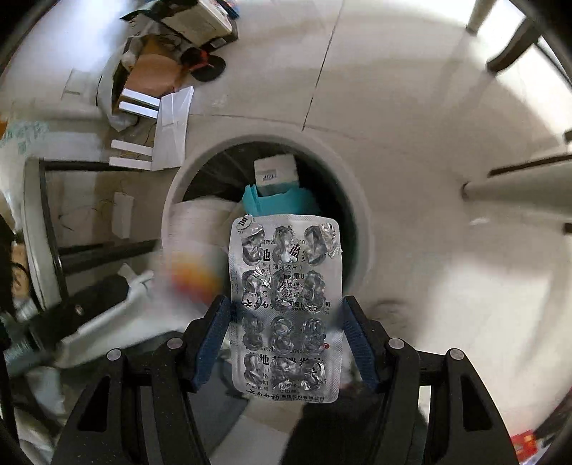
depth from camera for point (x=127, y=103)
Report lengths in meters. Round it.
Point (x=127, y=103) sits about 0.42 m away.
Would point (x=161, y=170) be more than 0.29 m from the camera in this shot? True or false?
True
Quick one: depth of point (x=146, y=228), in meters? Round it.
That's 0.64 m.
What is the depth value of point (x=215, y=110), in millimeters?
Looks like 496 mm.
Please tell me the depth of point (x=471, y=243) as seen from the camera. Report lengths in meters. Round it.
Close to 0.35 m.
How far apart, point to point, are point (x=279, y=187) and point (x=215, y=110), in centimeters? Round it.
Just about 44 cm.
